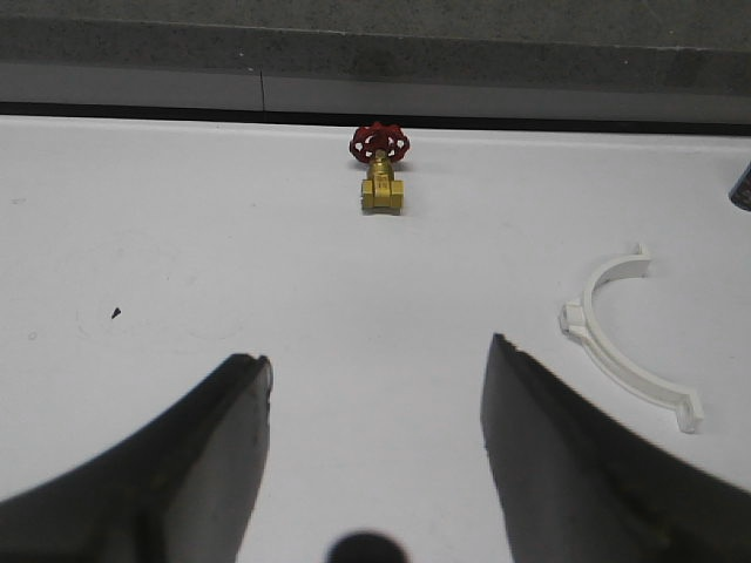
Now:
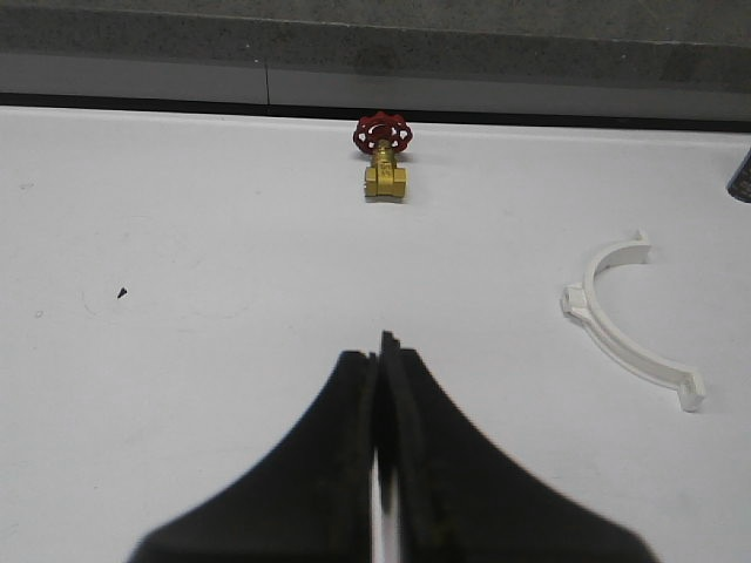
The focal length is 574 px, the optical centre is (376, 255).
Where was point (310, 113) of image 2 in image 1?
[306, 119]
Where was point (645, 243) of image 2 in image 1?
[646, 257]
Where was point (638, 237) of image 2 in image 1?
[639, 251]
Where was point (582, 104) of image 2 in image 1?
[583, 109]
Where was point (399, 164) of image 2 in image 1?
[396, 175]
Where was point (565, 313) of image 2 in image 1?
[563, 331]
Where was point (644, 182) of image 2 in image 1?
[646, 190]
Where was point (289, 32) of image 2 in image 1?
[283, 40]
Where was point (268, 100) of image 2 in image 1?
[263, 107]
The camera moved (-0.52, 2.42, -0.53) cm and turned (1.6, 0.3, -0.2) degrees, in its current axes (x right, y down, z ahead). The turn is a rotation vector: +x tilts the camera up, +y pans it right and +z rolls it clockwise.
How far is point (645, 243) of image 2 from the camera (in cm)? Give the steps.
Same point in image 1: (646, 257)
Lens distortion: small
Corrected for the turn = (646, 257) rotated by (-1.6, -0.3, 0.2) degrees = (642, 274)
Shift in y = 274 - 243 = 31 px
Pixels from centre = 274 - 255 = 19 px
Depth = (focal length * move down - pixels from centre * move ahead) / shift = (574 * 2.42 - 19 * (-0.53)) / 31 = (1389.08 - (-10.07)) / 31 = 1399.15 / 31 = 45.1 cm
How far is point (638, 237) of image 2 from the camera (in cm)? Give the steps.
Same point in image 1: (639, 251)
Lens distortion: small
Corrected for the turn = (639, 251) rotated by (-1.6, -0.3, 0.2) degrees = (635, 268)
Shift in y = 268 - 237 = 31 px
Pixels from centre = 268 - 255 = 13 px
Depth = (focal length * move down - pixels from centre * move ahead) / shift = (574 * 2.42 - 13 * (-0.53)) / 31 = (1389.08 - (-6.89)) / 31 = 1395.97 / 31 = 45.0 cm
